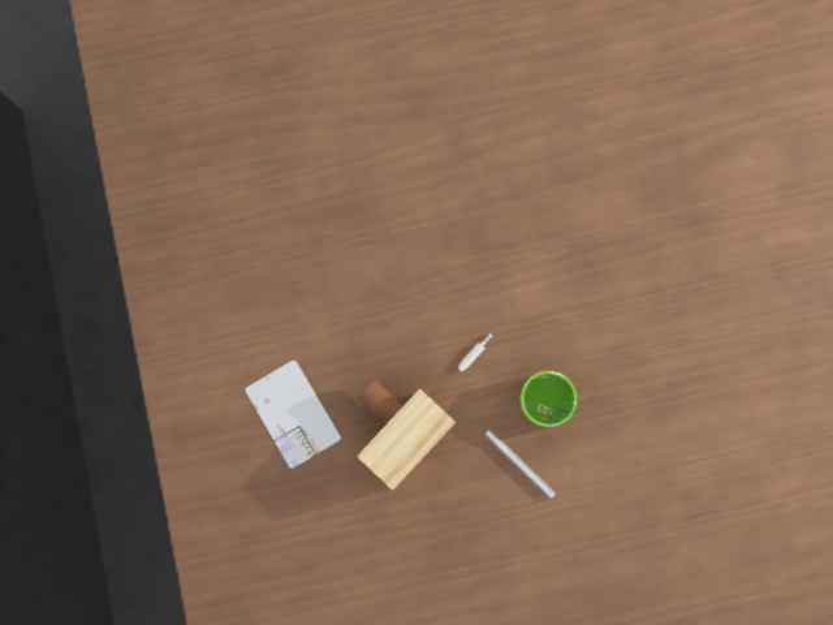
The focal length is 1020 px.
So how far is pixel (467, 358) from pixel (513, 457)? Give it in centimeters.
9.9 cm.
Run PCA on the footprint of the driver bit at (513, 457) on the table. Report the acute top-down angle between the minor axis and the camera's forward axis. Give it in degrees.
44°.
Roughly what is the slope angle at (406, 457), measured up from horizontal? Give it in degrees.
0°.
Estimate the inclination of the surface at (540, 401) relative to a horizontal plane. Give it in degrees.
0°.
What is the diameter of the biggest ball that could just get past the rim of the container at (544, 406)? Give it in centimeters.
4.5 cm.
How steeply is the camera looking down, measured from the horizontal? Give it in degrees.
82°.
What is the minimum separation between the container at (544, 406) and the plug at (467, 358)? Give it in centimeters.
5.0 cm.
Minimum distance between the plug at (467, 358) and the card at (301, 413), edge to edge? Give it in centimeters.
12.5 cm.
